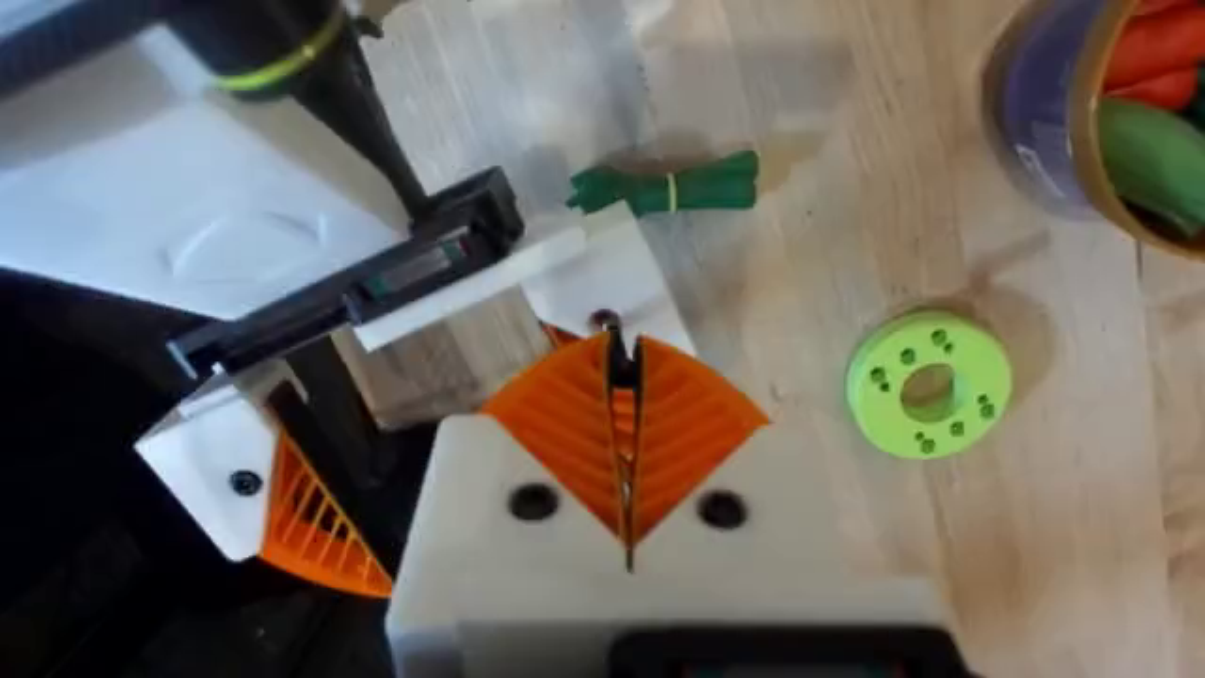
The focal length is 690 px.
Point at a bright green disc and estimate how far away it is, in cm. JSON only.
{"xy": [927, 385], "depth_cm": 40.6}
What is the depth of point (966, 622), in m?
0.470
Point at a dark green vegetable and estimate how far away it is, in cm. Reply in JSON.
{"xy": [663, 183], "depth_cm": 34.9}
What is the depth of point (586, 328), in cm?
22.0
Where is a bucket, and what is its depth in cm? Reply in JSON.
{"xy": [1053, 142], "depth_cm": 28.9}
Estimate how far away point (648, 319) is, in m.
0.219
